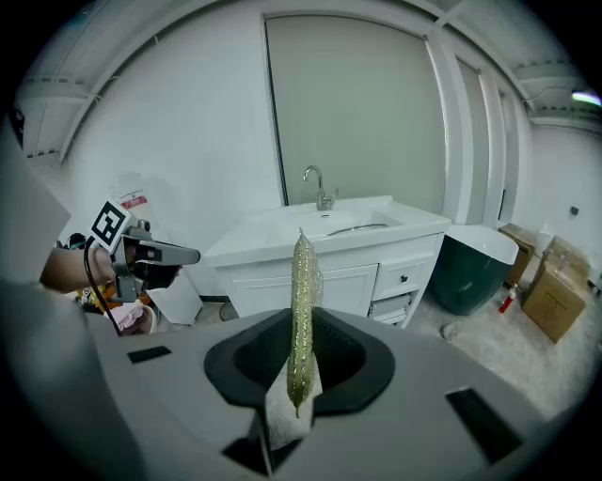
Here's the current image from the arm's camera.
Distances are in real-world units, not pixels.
How far off is pixel column 372, row 269 from pixel column 422, row 327?
Approximately 87.1 cm.
Can you see whether pixel column 422, row 327 or pixel column 425, row 240 is farther from the camera?
Pixel column 422, row 327 is farther.
Which sits further from the lens, pixel column 372, row 269 or pixel column 197, row 247?
It's pixel column 197, row 247.
Work out how far pixel column 375, row 246 is from the camera's viewpoint.
Its depth is about 47.9 cm.
In this picture, how far from the camera is pixel column 180, row 235?
94.8 cm from the camera.
How far away does pixel column 366, row 213 sit from the point where this was shot?
Pixel column 366, row 213 sits about 82.0 cm away.
